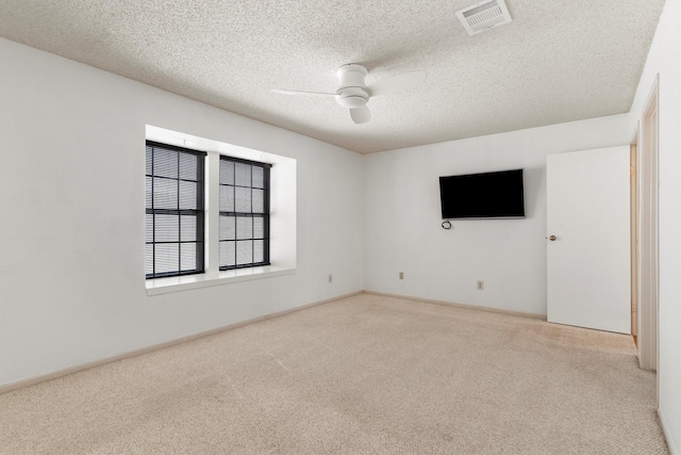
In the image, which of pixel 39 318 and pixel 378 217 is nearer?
pixel 39 318

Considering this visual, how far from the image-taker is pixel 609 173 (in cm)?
383

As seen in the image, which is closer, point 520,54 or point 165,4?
point 165,4

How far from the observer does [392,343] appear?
3410 mm

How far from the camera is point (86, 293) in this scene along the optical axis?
280cm

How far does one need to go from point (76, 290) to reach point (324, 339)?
224cm

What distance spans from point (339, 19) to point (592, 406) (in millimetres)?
3018

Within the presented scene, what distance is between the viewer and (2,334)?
2.39 metres

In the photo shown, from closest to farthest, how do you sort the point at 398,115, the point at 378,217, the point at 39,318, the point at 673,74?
the point at 673,74
the point at 39,318
the point at 398,115
the point at 378,217

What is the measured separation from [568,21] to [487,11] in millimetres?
585

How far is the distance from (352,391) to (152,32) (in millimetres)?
2896

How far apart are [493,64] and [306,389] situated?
296 cm

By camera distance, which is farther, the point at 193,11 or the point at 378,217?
the point at 378,217

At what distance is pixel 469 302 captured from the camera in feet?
16.4

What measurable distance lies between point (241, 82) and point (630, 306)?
15.6 ft

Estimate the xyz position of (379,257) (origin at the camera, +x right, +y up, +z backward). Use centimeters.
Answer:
(69, -53, -595)

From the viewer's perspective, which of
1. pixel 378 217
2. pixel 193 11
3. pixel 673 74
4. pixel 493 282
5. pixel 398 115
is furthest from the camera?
pixel 378 217

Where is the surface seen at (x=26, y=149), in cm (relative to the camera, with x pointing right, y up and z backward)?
(-236, 58, -251)

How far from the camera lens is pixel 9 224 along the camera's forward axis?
2.43 metres

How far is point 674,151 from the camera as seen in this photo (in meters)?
1.70

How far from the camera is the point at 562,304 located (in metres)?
4.09

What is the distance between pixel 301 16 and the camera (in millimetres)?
2145

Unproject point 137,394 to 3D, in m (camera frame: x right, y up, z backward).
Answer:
(-1.44, -1.18, -2.37)
